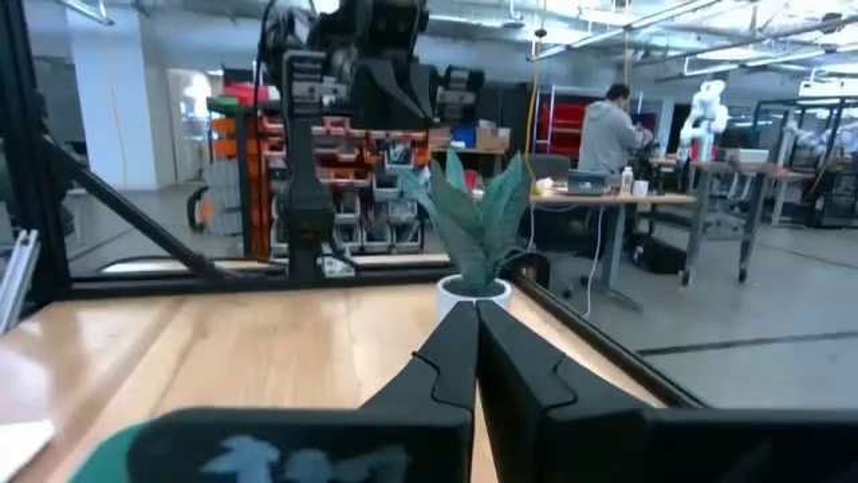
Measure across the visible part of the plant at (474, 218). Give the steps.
Actual size ≈ 11.4 cm
Opposite edges: (441, 238), (529, 188)
Size in the image = √((529 - 441)² + (238 - 188)²) = 101 px
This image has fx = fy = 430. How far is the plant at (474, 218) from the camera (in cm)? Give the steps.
Distance from the camera = focal length × actual size / size in the image = 430 × 11.4 / 101 = 48.5 cm
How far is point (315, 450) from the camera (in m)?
0.035
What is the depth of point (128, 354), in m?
0.494
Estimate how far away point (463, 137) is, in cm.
366.4
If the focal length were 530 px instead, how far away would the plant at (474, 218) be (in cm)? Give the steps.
Distance from the camera = focal length × actual size / size in the image = 530 × 11.4 / 101 = 59.8 cm
